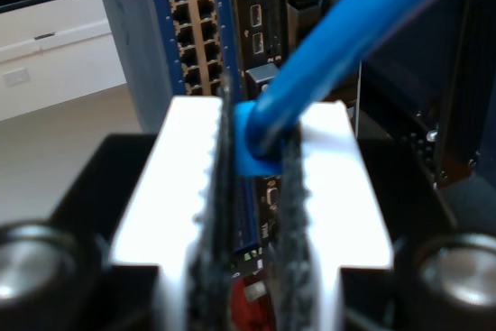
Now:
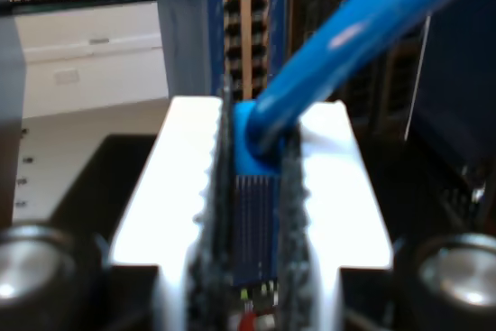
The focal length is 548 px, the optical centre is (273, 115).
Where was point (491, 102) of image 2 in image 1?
[435, 47]
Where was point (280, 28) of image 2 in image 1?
[225, 4]
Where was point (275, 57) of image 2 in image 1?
[225, 31]
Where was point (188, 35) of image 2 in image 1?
[137, 21]
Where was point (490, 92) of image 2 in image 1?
[433, 38]
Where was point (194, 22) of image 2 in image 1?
[141, 8]
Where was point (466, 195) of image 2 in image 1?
[422, 137]
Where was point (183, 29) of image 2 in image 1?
[131, 15]
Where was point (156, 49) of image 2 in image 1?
[105, 37]
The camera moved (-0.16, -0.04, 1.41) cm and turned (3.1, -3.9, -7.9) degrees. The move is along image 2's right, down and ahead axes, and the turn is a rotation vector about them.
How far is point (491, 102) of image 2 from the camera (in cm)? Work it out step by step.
Match in image 1: (435, 47)
Lens distortion: small
With the camera's turn undone = (435, 47) rotated by (-3.1, 3.9, 7.9) degrees = (482, 102)
Shift in x = 482 − 491 = -9 px, too small to triangulate
Depth ≈ 47.3 cm
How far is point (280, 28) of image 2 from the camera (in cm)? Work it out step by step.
Match in image 1: (225, 4)
Lens distortion: small
With the camera's turn undone = (225, 4) rotated by (-3.1, 3.9, 7.9) degrees = (276, 32)
Shift in x = 276 − 280 = -4 px, too small to triangulate
Depth ≈ 30.7 cm
